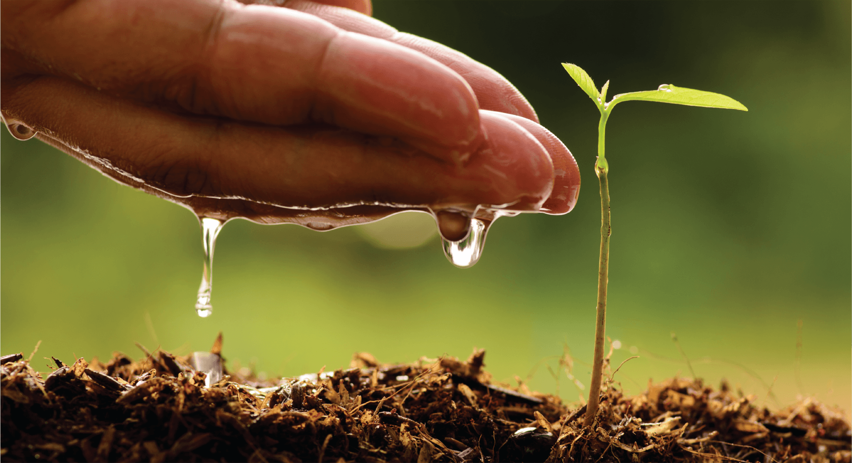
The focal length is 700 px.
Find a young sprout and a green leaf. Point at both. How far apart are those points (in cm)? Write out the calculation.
Young sprout: at (603, 171), depth ~ 9.4 cm
Green leaf: at (679, 97), depth ~ 9.3 cm
Offset across the image ~ 1.4 cm
Depth offset = 9.4 - 9.3 = 0.1 cm
Distance = sqrt(offset across the image**2 + depth offset**2) = sqrt(1.4**2 + 0.1**2) = 1.4 cm
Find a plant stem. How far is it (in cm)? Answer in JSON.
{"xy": [600, 277], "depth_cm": 9.8}
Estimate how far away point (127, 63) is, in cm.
9.0
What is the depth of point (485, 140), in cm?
8.8
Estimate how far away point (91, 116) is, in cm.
10.0
